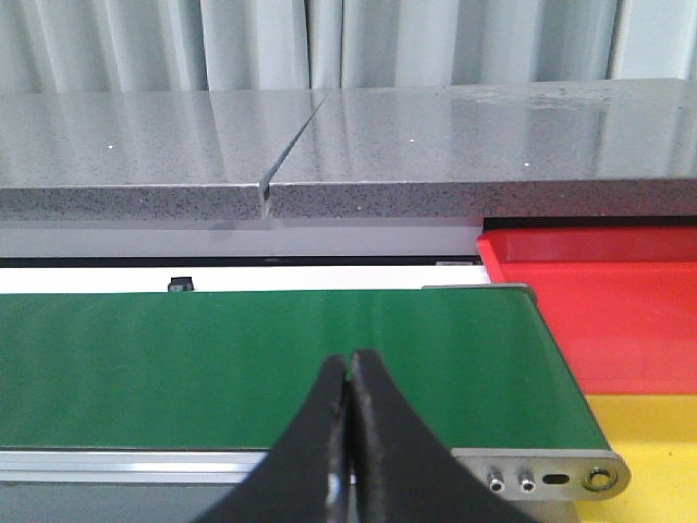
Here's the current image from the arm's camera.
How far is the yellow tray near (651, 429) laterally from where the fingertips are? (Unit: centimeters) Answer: Right 18.4 cm
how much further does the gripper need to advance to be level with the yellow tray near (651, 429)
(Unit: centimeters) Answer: 17.7 cm
